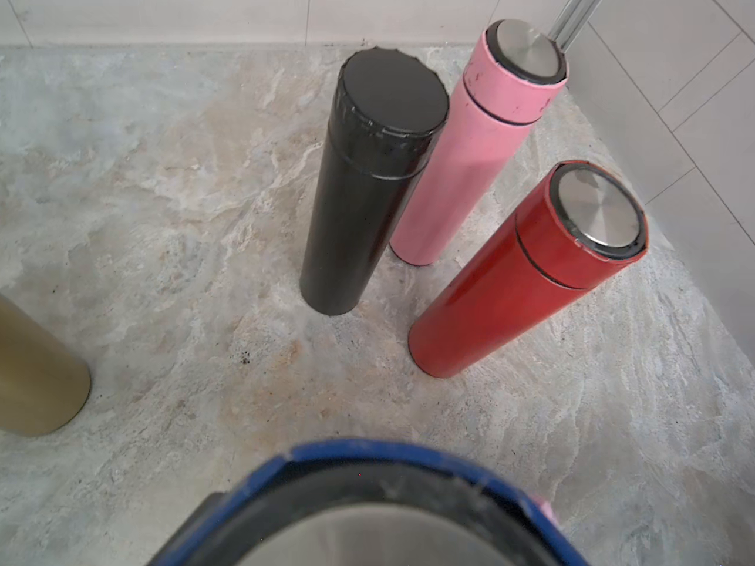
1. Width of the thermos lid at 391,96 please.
5.6 centimeters
